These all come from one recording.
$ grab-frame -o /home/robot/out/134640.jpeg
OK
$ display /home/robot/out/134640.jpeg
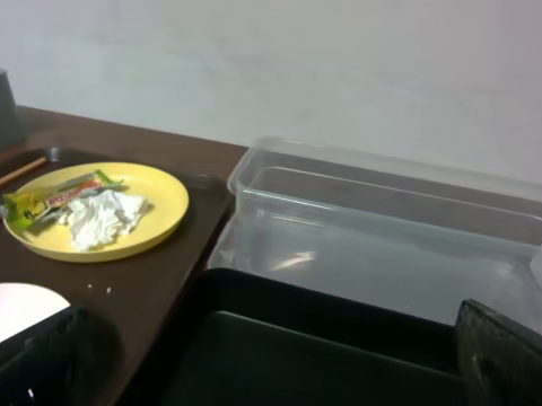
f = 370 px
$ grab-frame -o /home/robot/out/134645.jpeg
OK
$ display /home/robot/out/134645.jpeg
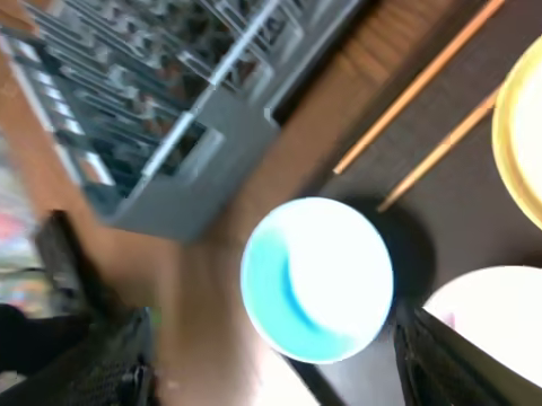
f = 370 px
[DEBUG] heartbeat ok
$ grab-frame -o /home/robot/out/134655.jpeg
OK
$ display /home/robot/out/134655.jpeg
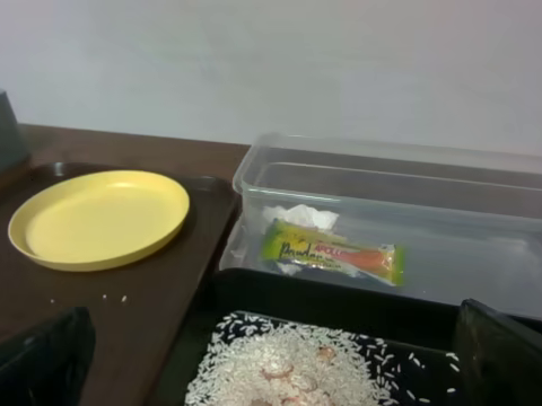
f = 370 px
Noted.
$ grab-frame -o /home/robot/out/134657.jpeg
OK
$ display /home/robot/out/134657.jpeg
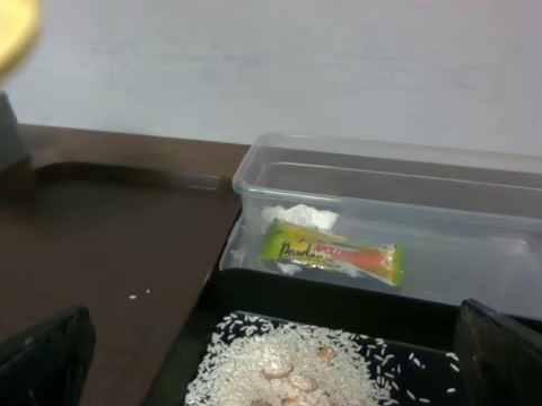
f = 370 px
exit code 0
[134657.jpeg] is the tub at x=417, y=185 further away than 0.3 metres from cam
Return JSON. {"estimate": true}
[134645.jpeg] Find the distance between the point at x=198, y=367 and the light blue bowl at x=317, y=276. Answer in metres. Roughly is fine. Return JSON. {"estimate_m": 0.16}
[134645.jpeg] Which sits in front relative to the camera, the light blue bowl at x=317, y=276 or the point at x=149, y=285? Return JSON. {"estimate": "light blue bowl at x=317, y=276"}
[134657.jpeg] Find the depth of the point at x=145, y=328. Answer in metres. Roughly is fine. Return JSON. {"estimate_m": 0.29}
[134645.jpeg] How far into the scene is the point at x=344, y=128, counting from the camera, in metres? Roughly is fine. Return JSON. {"estimate_m": 0.33}
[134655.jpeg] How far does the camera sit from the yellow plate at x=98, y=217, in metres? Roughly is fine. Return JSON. {"estimate_m": 0.42}
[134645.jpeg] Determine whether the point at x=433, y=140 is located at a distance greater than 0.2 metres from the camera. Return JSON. {"estimate": true}
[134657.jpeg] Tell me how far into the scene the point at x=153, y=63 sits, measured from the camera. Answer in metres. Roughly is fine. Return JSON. {"estimate_m": 0.59}
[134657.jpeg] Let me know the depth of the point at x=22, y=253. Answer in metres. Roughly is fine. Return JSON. {"estimate_m": 0.36}
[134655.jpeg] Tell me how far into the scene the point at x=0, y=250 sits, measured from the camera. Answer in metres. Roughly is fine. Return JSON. {"estimate_m": 0.36}
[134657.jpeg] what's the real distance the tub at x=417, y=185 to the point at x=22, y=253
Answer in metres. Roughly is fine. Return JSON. {"estimate_m": 0.41}
